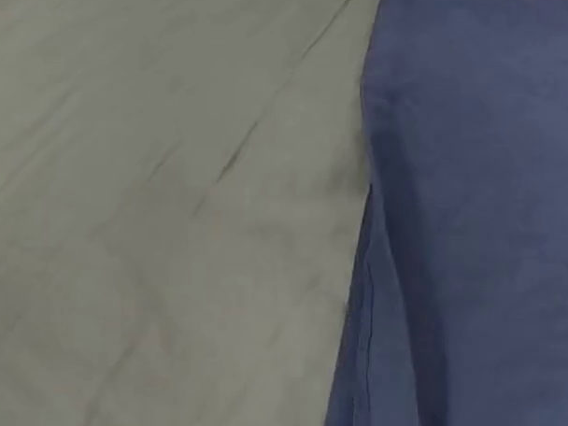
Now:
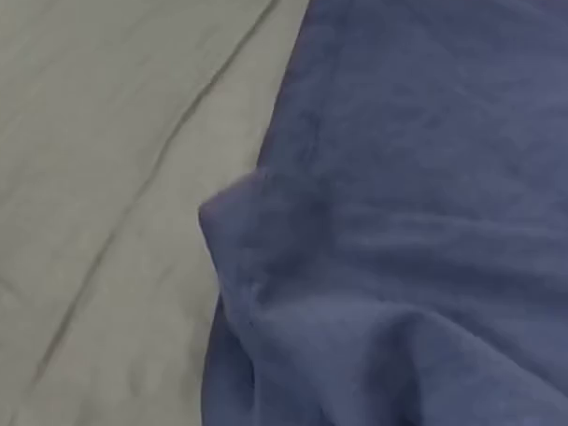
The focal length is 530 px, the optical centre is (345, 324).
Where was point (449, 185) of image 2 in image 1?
[492, 96]
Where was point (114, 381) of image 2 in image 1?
[280, 187]
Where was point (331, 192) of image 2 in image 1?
[415, 95]
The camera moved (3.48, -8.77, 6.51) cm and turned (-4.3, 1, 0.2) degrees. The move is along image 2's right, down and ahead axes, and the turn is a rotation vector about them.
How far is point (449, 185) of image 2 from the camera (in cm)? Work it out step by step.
In image 1: (492, 96)
Lens distortion: too large to triangulate
Depth by eye ~ 17.7 cm
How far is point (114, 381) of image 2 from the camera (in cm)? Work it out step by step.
In image 1: (280, 187)
Lens distortion: too large to triangulate
Depth by eye ~ 14.1 cm
